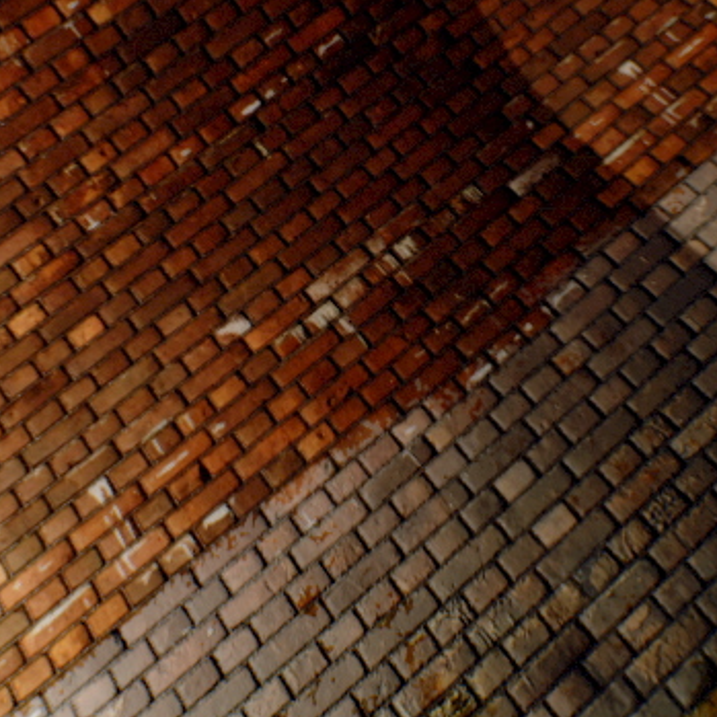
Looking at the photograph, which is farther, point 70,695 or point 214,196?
point 214,196

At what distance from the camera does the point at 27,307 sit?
2.63 meters

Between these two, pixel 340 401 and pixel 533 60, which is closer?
pixel 340 401

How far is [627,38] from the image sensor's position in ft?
9.23

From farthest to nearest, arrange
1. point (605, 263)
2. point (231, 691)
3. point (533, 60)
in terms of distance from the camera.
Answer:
point (533, 60)
point (605, 263)
point (231, 691)

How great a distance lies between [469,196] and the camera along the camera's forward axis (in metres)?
2.71

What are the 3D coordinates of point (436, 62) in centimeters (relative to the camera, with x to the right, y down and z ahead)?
(35, -134, 280)

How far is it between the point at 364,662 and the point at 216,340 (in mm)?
1246

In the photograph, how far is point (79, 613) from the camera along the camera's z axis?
2.49 metres

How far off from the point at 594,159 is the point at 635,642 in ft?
5.80

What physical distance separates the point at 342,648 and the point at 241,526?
1.71 ft

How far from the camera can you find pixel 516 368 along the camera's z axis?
8.32 feet

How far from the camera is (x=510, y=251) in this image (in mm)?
2646

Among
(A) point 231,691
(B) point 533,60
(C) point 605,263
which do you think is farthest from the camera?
(B) point 533,60

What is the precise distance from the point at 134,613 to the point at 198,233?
1.43m

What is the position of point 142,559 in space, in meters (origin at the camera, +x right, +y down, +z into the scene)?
(-0.79, 0.70, 2.51)

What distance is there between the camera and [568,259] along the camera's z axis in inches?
103

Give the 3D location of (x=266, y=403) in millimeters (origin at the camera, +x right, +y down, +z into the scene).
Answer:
(-363, 156, 2594)

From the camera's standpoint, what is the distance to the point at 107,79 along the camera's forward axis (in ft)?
8.40

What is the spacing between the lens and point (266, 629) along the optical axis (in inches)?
94.9

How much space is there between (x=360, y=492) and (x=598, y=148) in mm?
1709

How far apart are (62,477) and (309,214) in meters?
1.41
